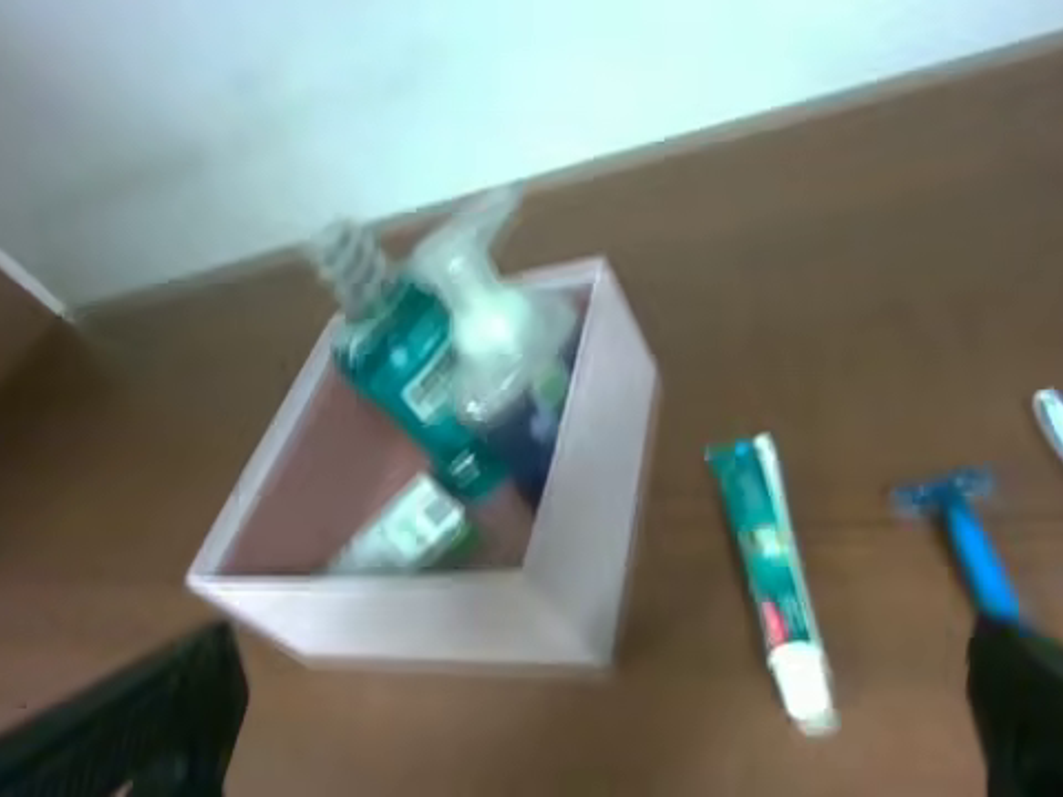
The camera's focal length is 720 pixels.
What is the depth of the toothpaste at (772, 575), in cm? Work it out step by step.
Physical size ≈ 14.6 cm
Edge pixels: (737, 441), (814, 734)
Size in the image = sqrt((814 - 737)^2 + (734 - 441)^2) = 303 px
Distance from the camera = focal length * physical size / size in the image = 720 * 14.6 / 303 = 34.7 cm
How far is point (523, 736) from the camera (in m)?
0.331
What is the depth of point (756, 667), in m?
0.310
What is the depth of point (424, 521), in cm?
40.8
